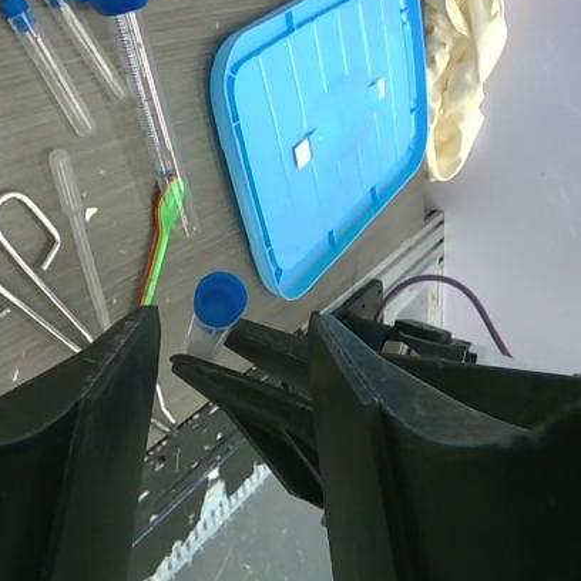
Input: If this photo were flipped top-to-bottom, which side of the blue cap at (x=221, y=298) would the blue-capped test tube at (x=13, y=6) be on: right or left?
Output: left
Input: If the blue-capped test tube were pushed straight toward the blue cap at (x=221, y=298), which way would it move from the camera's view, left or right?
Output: right
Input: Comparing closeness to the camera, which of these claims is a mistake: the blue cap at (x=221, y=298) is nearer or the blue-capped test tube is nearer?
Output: the blue-capped test tube is nearer
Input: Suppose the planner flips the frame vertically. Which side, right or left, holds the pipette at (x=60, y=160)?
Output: left
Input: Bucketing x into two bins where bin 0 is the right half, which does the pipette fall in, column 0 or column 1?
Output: column 1
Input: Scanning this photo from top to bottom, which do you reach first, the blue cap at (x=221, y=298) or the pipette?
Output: the pipette
